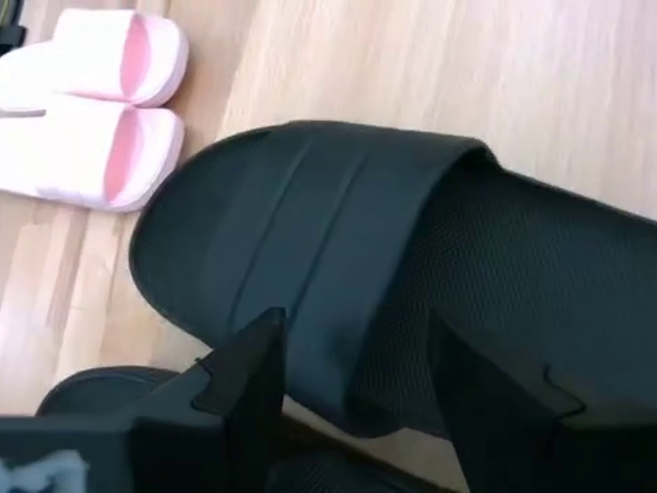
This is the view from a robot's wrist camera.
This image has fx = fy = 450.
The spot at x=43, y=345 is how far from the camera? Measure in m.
0.417m

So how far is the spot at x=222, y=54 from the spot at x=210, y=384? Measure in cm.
43.7cm

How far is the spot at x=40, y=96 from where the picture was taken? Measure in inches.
18.3in

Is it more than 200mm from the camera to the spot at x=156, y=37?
yes

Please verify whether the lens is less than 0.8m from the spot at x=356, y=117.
yes

